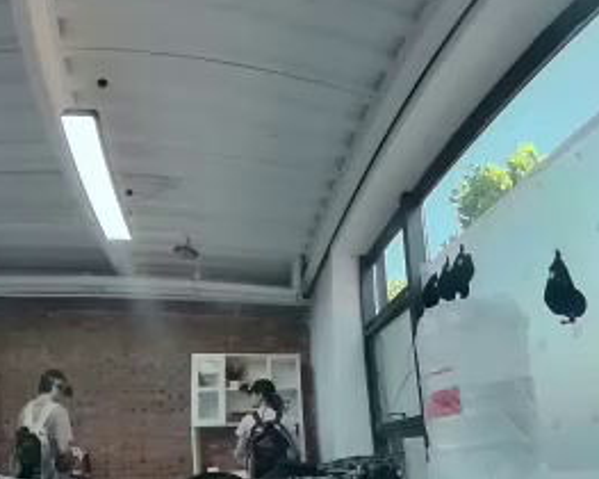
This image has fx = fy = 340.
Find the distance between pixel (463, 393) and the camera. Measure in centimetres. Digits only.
57

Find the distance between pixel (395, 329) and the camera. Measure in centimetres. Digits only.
239

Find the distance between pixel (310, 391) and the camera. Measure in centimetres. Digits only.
357

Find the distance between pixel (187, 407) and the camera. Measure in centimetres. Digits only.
353

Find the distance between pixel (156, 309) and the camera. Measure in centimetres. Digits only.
405

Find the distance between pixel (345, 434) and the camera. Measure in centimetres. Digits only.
249

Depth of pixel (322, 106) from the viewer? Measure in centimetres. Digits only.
234

